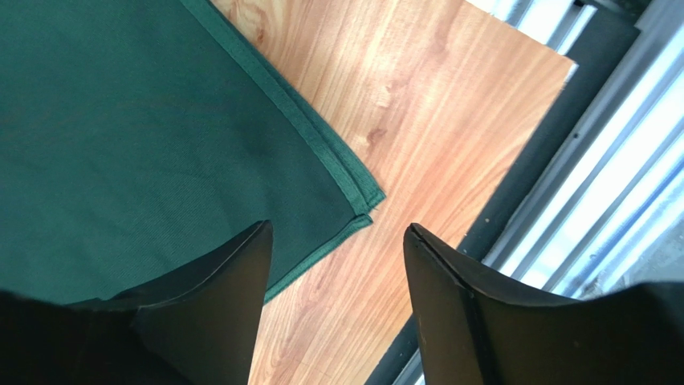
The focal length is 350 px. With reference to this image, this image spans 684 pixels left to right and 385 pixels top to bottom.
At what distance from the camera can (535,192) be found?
8.95 inches

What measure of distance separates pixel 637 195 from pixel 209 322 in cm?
26.7

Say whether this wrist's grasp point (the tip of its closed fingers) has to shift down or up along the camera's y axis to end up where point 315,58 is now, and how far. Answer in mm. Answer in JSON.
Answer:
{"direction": "up", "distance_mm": 83}

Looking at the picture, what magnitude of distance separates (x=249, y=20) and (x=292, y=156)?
6.9 centimetres

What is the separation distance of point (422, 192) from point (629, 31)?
0.495ft

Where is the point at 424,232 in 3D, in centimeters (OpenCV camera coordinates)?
(3.2, 1.6, 12.9)

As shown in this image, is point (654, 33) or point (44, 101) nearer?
point (44, 101)

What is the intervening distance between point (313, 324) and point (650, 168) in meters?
0.241

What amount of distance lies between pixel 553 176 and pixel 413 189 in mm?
96

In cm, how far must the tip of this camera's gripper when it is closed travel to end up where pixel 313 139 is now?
6.0

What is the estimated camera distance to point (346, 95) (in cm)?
18.0

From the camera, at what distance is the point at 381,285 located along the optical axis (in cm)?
23.5

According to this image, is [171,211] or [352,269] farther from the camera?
[352,269]

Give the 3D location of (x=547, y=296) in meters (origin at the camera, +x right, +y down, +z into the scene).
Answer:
(0.044, 0.022, 0.072)

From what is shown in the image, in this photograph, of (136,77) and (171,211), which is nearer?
(136,77)

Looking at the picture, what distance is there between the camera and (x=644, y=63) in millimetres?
192

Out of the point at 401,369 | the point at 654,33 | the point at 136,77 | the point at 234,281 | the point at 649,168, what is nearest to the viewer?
the point at 234,281

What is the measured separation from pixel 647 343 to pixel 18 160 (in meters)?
0.244

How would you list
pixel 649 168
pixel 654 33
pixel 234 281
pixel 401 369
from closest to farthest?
pixel 234 281 < pixel 654 33 < pixel 649 168 < pixel 401 369

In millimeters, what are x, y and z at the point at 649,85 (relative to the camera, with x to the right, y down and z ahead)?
(176, -59, 194)

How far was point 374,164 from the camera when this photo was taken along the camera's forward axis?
19.7cm

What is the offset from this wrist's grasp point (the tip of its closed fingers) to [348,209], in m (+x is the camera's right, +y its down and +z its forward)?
(0.007, -0.006, 0.057)

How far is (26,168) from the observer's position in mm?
179

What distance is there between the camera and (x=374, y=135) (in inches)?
7.49

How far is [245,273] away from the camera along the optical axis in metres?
0.106

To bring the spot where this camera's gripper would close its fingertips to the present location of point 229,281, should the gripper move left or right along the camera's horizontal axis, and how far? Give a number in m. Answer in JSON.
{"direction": "left", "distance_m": 0.028}

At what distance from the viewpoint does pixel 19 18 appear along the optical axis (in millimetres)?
151
